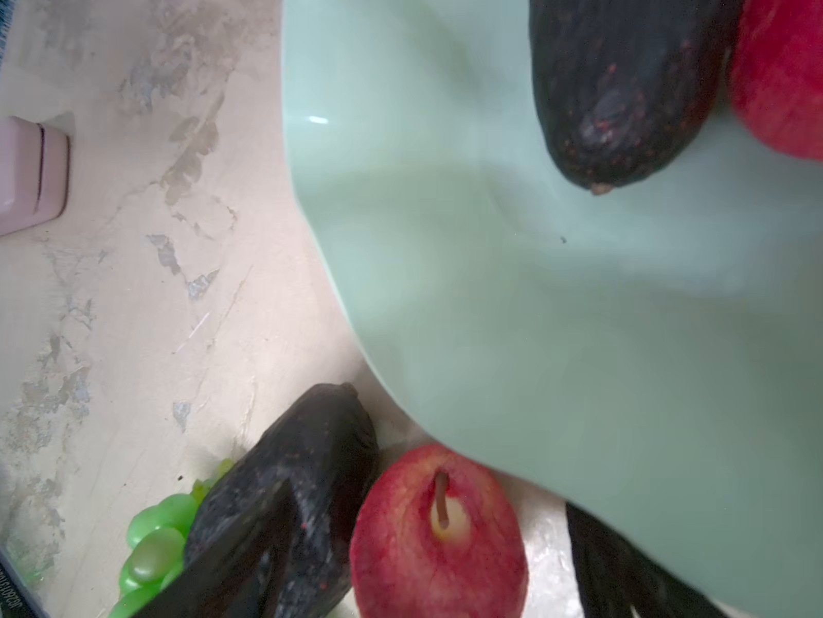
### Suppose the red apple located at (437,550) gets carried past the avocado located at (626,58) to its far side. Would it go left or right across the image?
right

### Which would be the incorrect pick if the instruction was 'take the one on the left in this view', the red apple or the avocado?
the avocado

